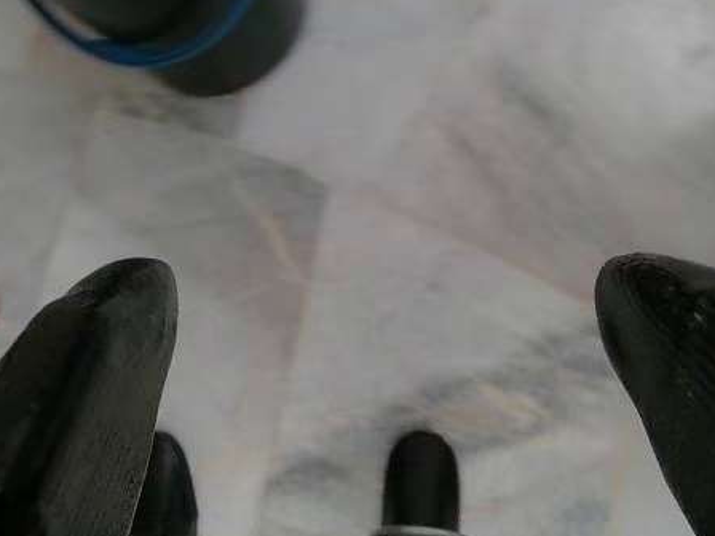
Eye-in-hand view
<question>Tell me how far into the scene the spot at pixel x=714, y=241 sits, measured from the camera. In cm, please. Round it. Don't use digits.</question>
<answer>Sixty-five centimetres.</answer>
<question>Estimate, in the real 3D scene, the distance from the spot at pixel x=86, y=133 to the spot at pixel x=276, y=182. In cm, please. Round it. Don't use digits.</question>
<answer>Twenty-eight centimetres.</answer>
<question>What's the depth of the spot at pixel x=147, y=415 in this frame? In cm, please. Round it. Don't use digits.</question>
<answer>Nine centimetres.</answer>
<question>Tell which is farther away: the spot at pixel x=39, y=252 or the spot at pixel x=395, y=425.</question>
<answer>The spot at pixel x=39, y=252.</answer>
